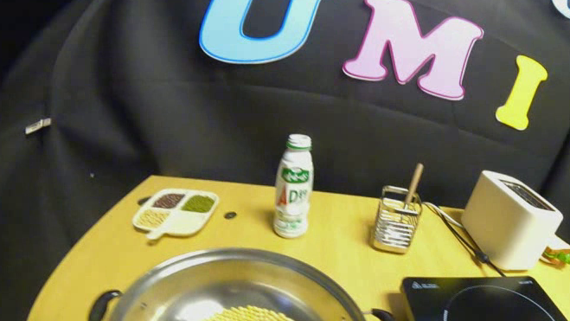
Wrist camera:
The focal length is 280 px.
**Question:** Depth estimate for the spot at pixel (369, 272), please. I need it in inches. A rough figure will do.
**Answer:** 16 in from the camera.

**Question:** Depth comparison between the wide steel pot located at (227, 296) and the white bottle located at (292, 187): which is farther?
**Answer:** The white bottle is the farther one.

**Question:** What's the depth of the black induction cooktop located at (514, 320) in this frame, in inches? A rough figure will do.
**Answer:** Maybe 8 in.

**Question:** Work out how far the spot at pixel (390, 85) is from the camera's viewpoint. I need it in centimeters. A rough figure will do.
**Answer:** About 69 cm.

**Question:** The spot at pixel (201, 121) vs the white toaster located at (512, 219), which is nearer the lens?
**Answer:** The white toaster located at (512, 219) is closest.

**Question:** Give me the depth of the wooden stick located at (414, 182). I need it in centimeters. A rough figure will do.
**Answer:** About 52 cm.

